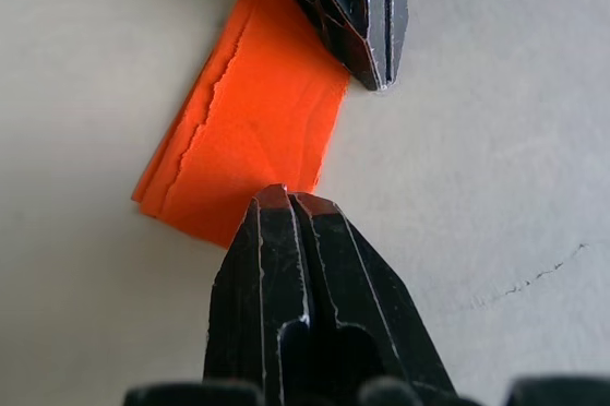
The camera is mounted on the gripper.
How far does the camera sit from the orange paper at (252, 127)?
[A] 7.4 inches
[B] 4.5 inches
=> [B] 4.5 inches
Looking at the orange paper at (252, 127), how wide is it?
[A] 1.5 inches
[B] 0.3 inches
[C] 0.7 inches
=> [A] 1.5 inches
